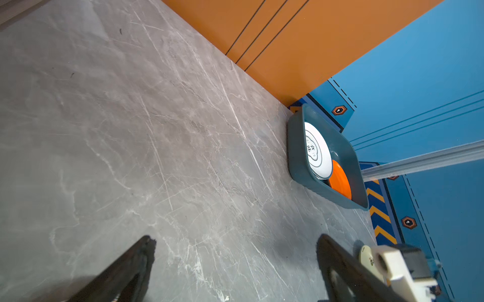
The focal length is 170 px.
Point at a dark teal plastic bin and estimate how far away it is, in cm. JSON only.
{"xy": [343, 154], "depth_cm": 67.7}
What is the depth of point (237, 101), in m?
0.447
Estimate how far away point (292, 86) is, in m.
0.552
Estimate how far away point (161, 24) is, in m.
0.375
